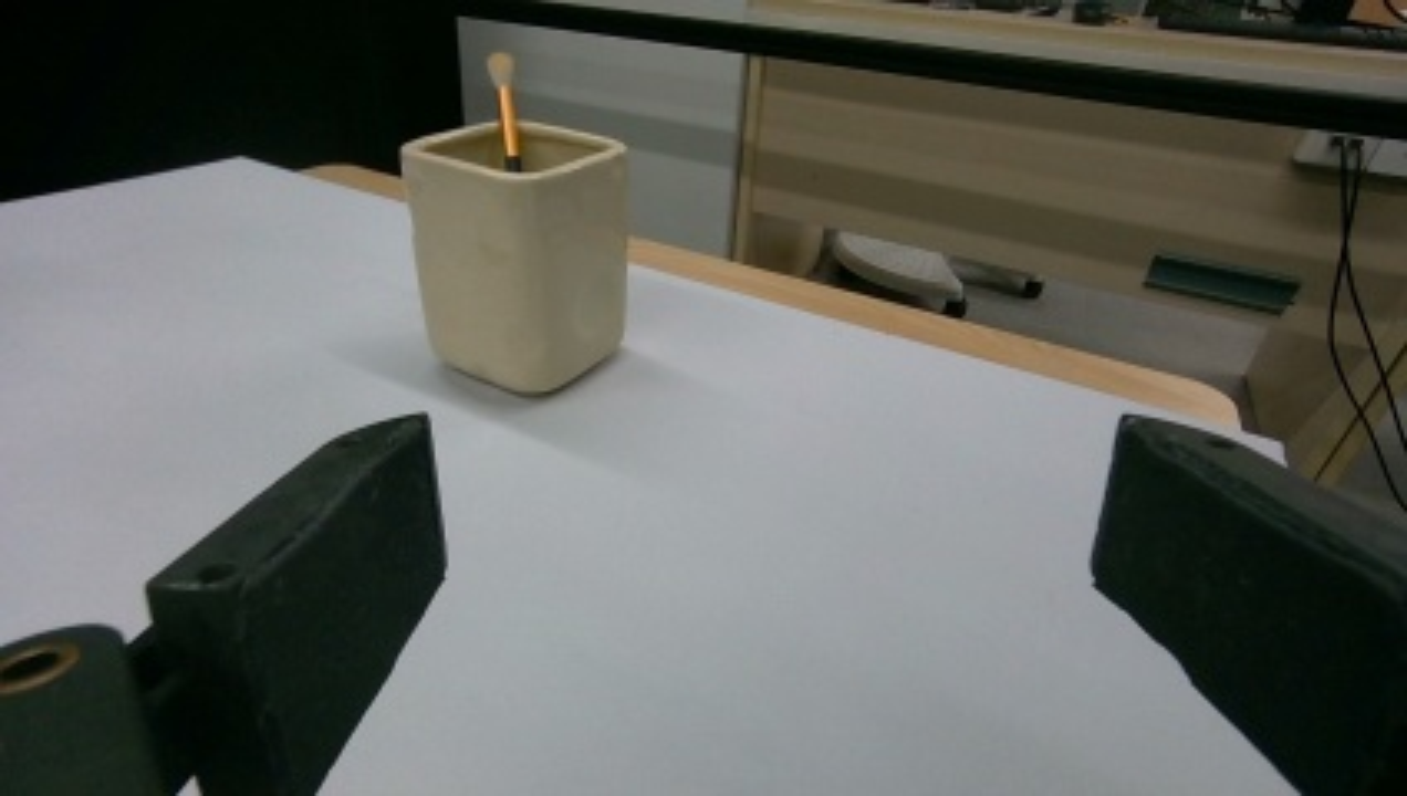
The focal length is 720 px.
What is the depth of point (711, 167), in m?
1.531
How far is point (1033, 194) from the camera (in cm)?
127.5
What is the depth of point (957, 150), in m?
1.305
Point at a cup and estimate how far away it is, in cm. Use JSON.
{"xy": [519, 253], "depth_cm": 29.5}
